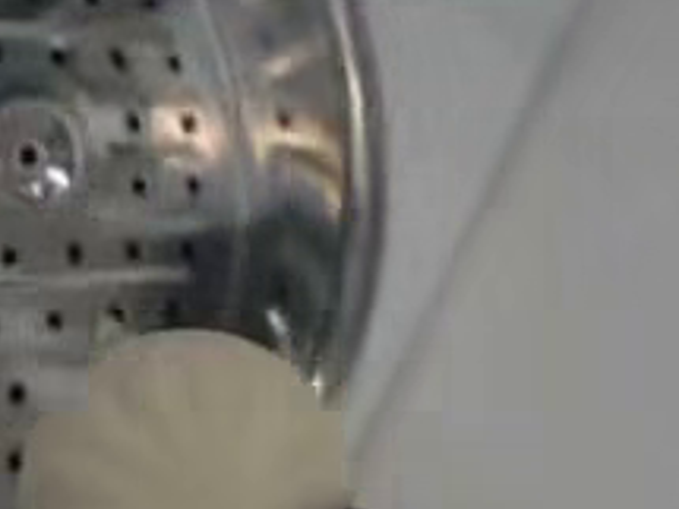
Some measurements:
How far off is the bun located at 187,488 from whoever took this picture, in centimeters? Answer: That's 22.2 cm.
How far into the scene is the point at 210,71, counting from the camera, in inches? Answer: The point at 210,71 sits about 15.1 in away.
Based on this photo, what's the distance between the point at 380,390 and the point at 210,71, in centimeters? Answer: The distance is about 31.5 cm.
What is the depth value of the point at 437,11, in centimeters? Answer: About 71.4 cm.
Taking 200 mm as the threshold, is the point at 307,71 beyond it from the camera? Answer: yep
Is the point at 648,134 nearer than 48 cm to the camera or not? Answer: nope
